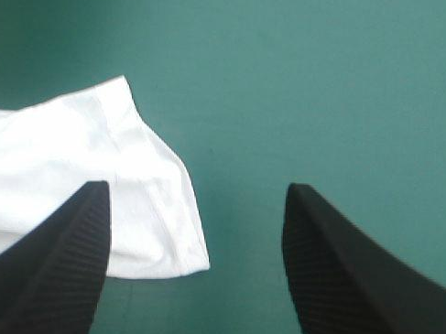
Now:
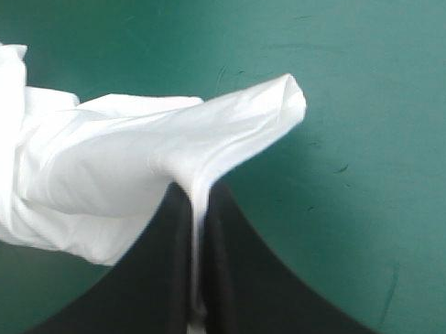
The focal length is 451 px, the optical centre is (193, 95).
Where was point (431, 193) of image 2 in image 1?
out of view
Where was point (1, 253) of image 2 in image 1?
out of view
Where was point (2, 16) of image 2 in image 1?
out of view
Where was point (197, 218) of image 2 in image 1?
moved
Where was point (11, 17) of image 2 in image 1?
out of view
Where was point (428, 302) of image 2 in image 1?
out of view
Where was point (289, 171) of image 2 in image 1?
out of view
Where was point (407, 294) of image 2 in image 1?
out of view
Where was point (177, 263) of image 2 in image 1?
on the gripper
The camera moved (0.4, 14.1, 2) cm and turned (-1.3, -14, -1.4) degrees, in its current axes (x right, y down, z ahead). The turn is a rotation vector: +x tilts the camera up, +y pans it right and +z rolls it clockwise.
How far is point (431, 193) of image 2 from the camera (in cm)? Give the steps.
In image 1: out of view, so can't triangulate
Depth by eye ≈ 26.8 cm
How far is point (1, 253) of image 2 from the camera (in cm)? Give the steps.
In image 1: out of view, so can't triangulate
Depth by eye ≈ 33.1 cm
